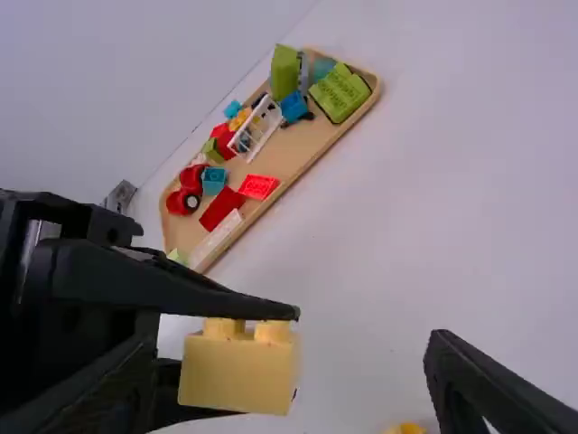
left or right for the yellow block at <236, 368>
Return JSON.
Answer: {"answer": "left"}
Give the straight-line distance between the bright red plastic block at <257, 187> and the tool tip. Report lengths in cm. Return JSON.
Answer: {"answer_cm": 38.0}
